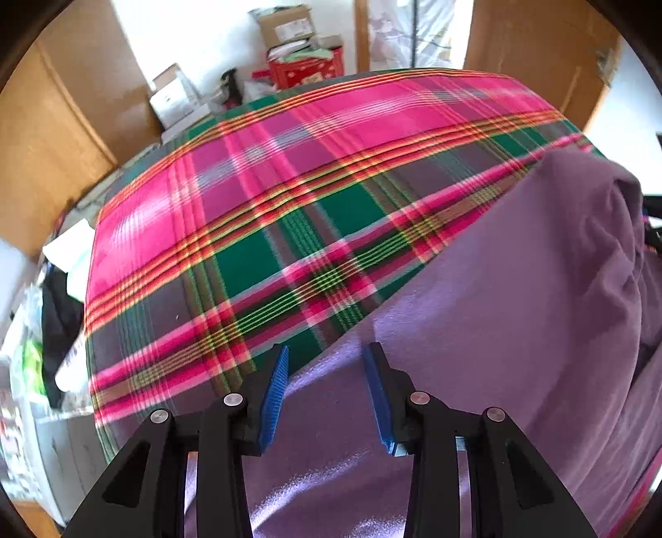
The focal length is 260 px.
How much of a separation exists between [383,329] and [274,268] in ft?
0.245

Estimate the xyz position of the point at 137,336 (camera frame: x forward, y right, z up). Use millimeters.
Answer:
(143, -138, -38)

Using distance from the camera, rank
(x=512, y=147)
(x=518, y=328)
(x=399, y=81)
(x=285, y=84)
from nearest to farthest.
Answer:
(x=518, y=328)
(x=512, y=147)
(x=399, y=81)
(x=285, y=84)

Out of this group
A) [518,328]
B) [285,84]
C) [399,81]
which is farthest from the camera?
[285,84]

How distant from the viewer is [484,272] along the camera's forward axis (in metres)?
0.138

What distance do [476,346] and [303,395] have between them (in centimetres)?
9.8

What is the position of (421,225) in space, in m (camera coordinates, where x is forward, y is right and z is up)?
(0.157, 0.061, 0.039)

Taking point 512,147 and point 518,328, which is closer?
point 518,328

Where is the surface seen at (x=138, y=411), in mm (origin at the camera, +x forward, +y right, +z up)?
(122, -131, -88)

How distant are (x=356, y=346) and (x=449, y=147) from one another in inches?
7.58

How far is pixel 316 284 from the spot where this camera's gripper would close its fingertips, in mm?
39

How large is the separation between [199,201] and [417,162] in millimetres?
183

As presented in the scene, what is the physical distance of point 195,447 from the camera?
0.062 meters

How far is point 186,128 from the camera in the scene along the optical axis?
789 millimetres

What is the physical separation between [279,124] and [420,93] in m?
0.176

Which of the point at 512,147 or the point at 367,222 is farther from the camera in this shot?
the point at 512,147

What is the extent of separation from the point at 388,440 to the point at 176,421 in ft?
0.234

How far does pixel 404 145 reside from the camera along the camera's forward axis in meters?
0.191

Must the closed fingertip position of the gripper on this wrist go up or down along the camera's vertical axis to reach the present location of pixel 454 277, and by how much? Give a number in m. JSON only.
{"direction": "up", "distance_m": 0.039}

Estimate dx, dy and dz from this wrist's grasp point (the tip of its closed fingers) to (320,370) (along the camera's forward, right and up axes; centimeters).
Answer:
(-0.8, -0.4, -0.8)

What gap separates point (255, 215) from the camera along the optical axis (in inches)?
6.78

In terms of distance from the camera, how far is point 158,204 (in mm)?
191

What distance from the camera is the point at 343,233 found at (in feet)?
0.523

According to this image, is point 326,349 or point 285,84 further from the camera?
point 285,84

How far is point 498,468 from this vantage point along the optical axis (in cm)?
4.2

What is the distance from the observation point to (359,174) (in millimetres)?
179

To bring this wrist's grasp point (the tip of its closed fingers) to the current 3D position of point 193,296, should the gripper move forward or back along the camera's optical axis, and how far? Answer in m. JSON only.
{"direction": "forward", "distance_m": 0.021}
